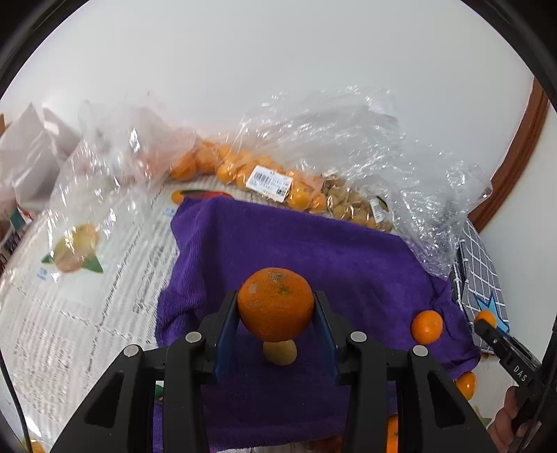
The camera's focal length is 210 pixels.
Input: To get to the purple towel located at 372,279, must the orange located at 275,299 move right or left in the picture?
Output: right
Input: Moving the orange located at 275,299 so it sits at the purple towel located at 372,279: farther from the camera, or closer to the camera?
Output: farther
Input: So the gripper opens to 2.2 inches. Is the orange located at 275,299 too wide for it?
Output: no
